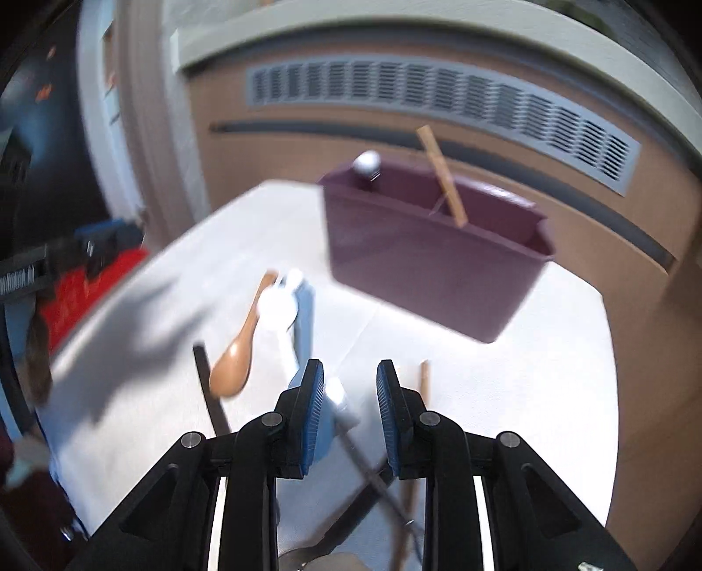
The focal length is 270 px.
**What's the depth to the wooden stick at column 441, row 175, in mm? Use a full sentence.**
The wooden stick at column 441, row 175 sits 211 mm from the camera.

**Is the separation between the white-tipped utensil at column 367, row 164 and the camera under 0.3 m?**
yes

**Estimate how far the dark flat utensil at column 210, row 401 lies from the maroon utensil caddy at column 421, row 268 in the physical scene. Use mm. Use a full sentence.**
A straight line from the maroon utensil caddy at column 421, row 268 to the dark flat utensil at column 210, row 401 would be 198 mm long.

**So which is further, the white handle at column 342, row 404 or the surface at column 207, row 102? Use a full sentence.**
Of the white handle at column 342, row 404 and the surface at column 207, row 102, the more remote from the camera is the surface at column 207, row 102.

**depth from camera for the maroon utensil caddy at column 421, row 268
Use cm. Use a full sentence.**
The maroon utensil caddy at column 421, row 268 is at a depth of 20.6 cm.

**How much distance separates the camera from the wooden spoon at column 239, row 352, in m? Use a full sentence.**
From the viewpoint of this photo, the wooden spoon at column 239, row 352 is 0.207 m away.

